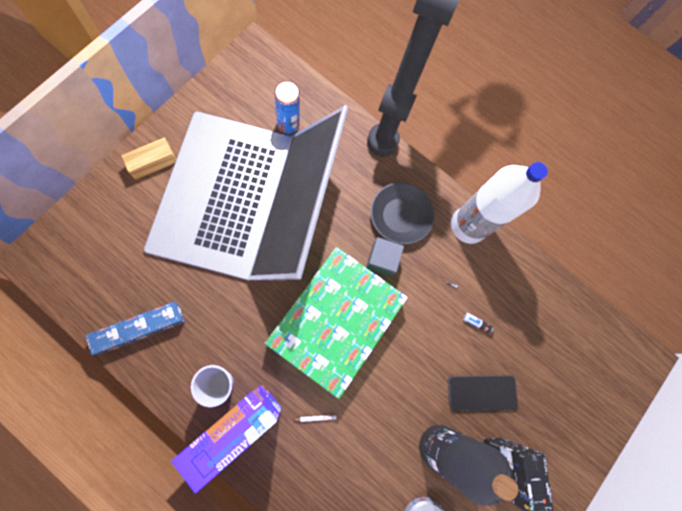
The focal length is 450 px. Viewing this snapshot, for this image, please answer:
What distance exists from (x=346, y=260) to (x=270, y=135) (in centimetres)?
35.3

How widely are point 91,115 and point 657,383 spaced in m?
1.330

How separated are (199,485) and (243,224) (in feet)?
1.716

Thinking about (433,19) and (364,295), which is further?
(364,295)

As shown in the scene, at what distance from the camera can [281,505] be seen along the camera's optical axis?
0.886 metres

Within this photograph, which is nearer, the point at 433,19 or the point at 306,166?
the point at 433,19

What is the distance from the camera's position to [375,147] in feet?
3.425

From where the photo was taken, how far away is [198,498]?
82.2cm

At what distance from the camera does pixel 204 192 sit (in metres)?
1.004

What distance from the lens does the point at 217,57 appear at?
109.7 cm

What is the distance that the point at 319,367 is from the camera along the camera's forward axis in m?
0.897

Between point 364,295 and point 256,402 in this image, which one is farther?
point 364,295

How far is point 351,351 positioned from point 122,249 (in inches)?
21.29

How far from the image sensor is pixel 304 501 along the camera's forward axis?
89.1 centimetres

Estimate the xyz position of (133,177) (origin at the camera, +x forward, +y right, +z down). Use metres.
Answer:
(0.995, -0.462, -0.175)

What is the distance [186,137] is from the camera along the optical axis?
3.377 feet

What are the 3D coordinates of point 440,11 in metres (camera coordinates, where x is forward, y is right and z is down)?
(0.701, 0.154, -0.378)

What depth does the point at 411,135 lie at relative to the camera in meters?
1.982

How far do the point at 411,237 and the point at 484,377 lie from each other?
33.9 centimetres

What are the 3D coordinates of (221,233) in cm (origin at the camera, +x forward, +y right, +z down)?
(98.5, -26.3, -4.8)

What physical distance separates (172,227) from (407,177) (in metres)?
0.549
